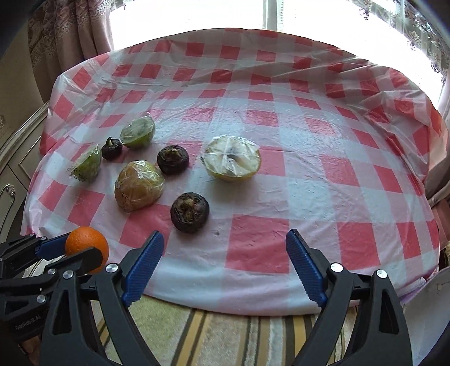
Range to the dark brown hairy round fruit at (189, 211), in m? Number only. 0.148
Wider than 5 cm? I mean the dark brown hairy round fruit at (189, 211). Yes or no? No.
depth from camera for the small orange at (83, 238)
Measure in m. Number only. 0.102
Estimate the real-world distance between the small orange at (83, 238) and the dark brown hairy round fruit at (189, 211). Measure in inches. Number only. 3.9
